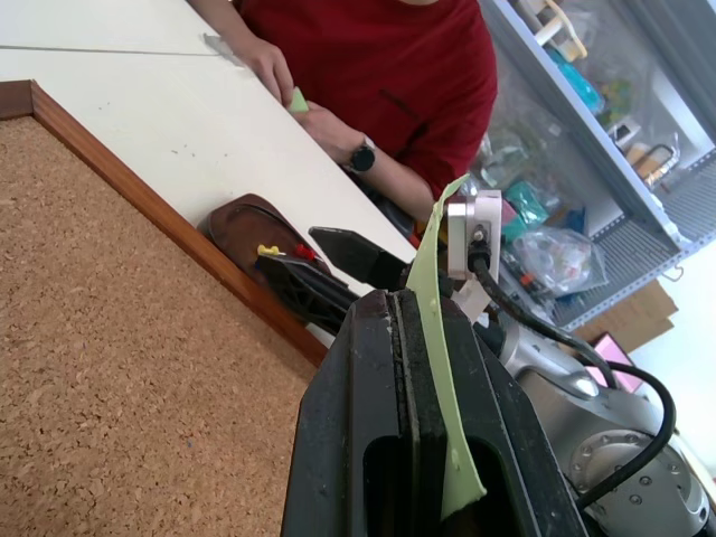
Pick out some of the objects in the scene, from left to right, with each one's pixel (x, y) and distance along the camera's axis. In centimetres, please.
- cork board: [139, 396], 15.9 cm
- brown leather pouch: [239, 226], 27.7 cm
- red push pin: [302, 251], 32.0 cm
- black wristwatch: [363, 159], 77.3 cm

